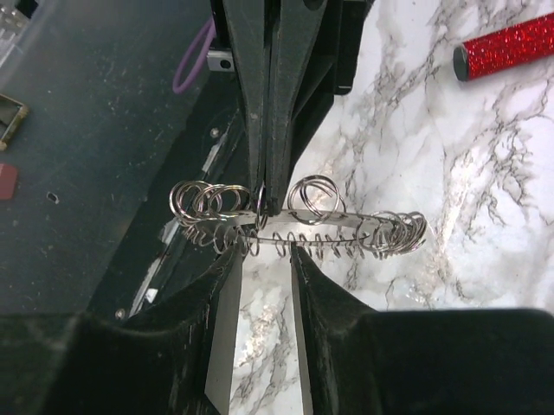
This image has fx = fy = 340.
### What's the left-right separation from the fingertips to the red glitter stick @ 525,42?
Something like 24.4 centimetres to the right.

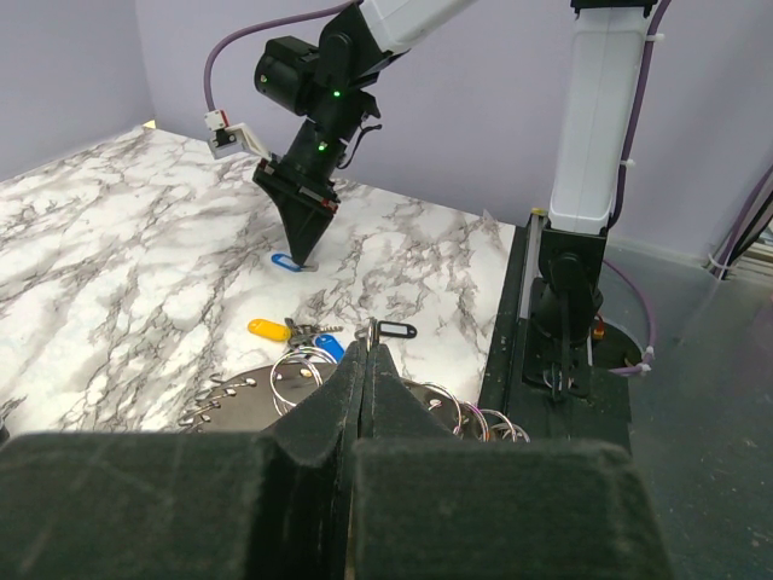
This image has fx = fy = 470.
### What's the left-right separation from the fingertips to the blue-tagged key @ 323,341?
Something like 6.4 centimetres to the left.

